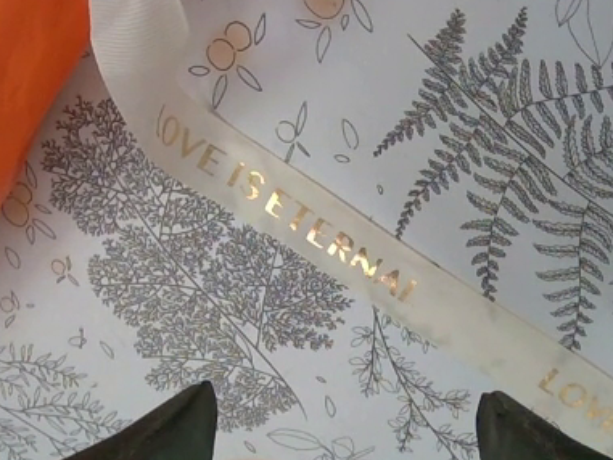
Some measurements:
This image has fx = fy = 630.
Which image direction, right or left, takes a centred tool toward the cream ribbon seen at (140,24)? left
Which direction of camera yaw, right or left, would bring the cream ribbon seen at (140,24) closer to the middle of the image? left
